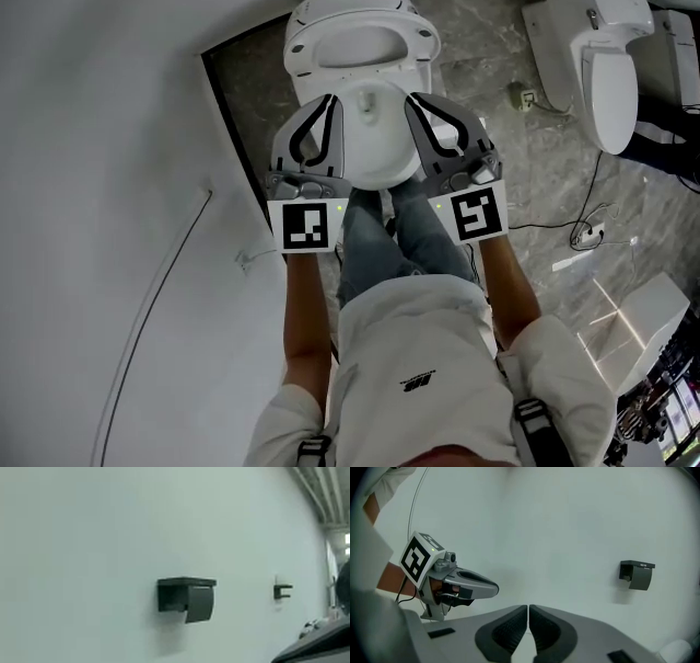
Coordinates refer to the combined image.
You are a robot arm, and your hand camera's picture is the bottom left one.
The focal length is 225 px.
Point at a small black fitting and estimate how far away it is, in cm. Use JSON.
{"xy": [186, 596], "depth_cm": 62.0}
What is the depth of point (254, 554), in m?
1.210
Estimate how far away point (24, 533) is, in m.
0.428
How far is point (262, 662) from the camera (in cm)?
126.8
